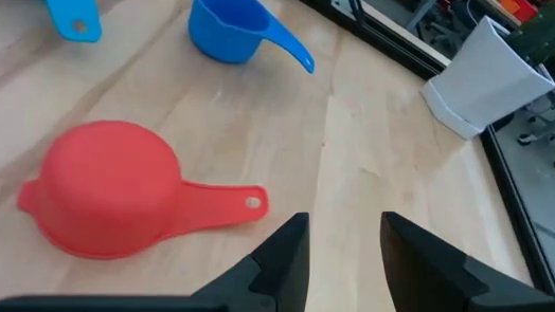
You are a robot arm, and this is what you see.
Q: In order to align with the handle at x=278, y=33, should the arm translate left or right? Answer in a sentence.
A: Horizontally, the handle at x=278, y=33 is offset from the gripper to the left.
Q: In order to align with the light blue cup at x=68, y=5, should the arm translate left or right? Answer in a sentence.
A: Horizontally, the light blue cup at x=68, y=5 is offset from the gripper to the left.
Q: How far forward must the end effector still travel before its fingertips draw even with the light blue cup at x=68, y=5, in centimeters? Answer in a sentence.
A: The forward offset of the light blue cup at x=68, y=5 from the gripper's fingertips along the tool axis is 17.0 cm.
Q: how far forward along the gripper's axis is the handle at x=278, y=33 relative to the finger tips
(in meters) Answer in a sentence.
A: Looking down the gripper's axis, the fingertips are behind the handle at x=278, y=33 by 0.273 m.
